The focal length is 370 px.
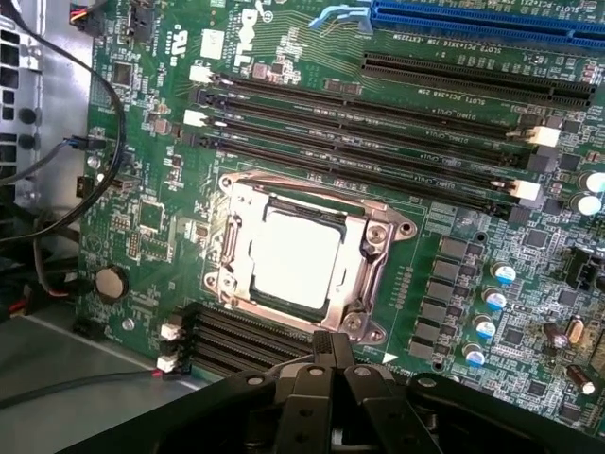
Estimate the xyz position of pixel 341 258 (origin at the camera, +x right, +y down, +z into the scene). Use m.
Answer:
(0.019, 0.013, 0.177)

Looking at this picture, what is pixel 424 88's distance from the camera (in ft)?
0.528

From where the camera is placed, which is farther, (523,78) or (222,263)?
(222,263)

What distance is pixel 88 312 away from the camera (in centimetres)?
24.1

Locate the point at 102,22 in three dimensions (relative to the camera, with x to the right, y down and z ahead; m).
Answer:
(-0.108, -0.113, 0.200)

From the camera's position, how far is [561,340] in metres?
0.152

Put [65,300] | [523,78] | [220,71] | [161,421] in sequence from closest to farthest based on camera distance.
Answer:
1. [161,421]
2. [523,78]
3. [220,71]
4. [65,300]

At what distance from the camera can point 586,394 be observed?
0.164 meters

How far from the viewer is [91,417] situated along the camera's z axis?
0.595ft

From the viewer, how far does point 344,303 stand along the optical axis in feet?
0.594

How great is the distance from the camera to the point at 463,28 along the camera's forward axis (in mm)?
144

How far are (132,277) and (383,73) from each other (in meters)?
0.181

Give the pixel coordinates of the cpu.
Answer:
(295, 257)

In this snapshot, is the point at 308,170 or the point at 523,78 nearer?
the point at 523,78

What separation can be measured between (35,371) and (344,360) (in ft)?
0.602

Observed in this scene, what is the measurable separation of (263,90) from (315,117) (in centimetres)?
2.9

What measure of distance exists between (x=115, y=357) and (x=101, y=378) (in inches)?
0.93

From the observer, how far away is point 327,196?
18.0cm
